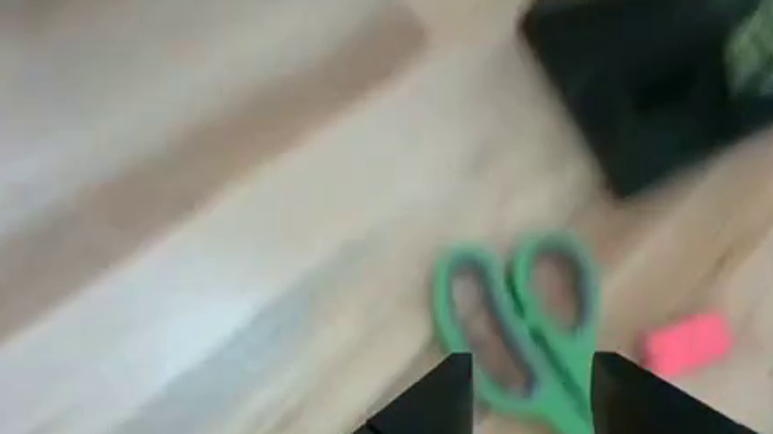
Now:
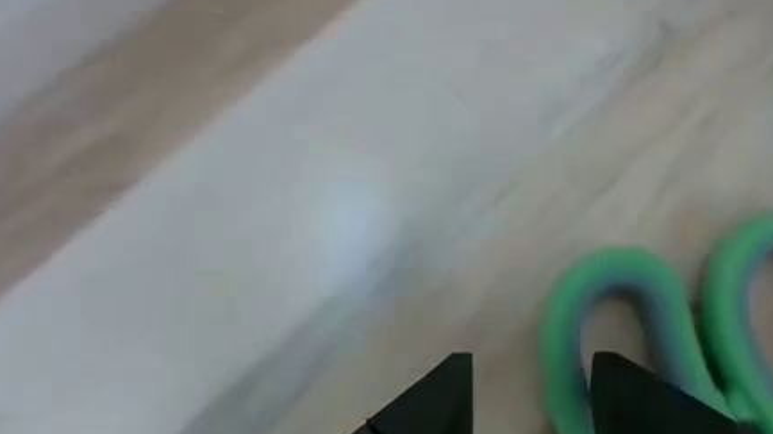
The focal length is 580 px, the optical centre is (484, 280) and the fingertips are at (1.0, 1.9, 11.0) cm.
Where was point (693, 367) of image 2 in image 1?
[510, 307]
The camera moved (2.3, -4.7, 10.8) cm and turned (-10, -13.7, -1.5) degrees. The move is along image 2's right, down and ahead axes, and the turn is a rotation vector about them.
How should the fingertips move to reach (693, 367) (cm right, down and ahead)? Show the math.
Same point in image 1: (510, 307)
Lens distortion: small
With the camera's turn undone = (510, 307) rotated by (10, 13.7, 1.5) degrees = (655, 206)
Shift in y = 206 − 367 = -161 px
Pixels from centre = 206 − 280 = -74 px
Depth = (focal length × move down − pixels from centre × move ahead) ÷ shift = (580 × (-4.7) − (-74) × 10.8) ÷ (-161) = (-2726 − (-799.2)) ÷ (-161) = -1926.8 ÷ (-161) = 12.0 cm
Right of the camera = (x − centre x) × depth ÷ focal length = (693 − 484) × 12.0 ÷ 580 = 4.3 cm
Down from the camera = (y − centre y) × depth ÷ focal length = (367 − 280) × 12.0 ÷ 580 = 1.8 cm
From the fingertips = (right, down, depth) − fingertips = (4.3, 1.8, 12.0) − (1.0, 1.9, 11.0) = (3.3, -0.1, 1.0) cm
If I closed now, would that point be between the fingertips? maybe
